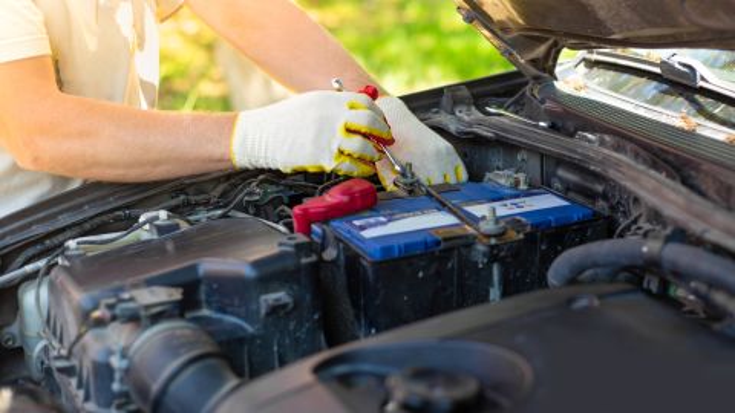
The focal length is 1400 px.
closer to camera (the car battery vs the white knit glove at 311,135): The car battery.
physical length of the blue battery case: 238 mm.
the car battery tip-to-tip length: 236 mm.
